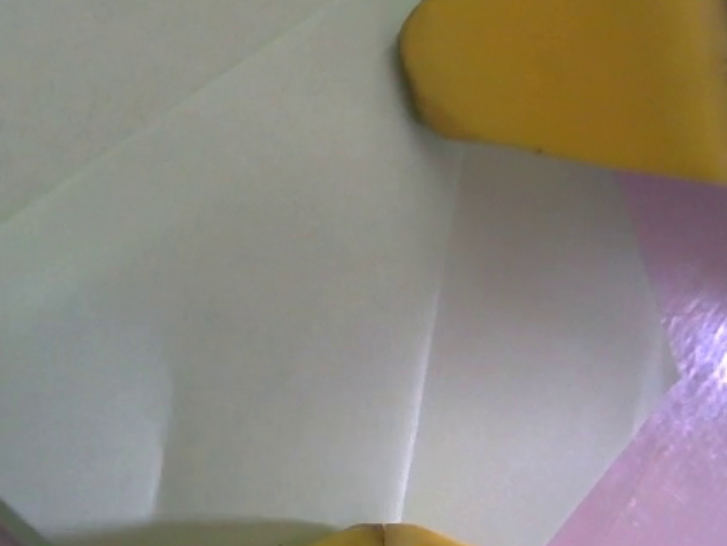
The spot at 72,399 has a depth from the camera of 72 millimetres.
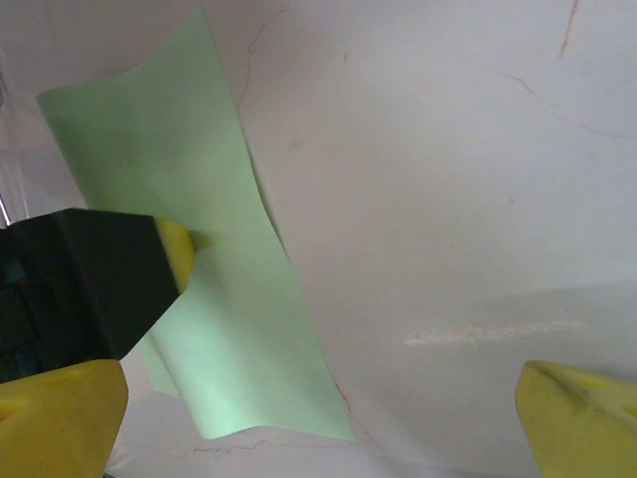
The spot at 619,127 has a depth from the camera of 91 millimetres.
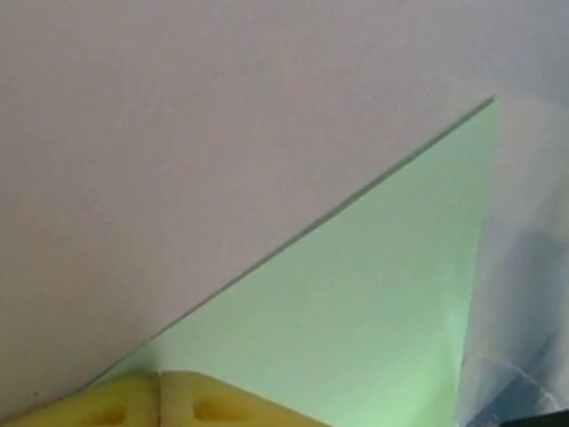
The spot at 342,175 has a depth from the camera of 112 millimetres.
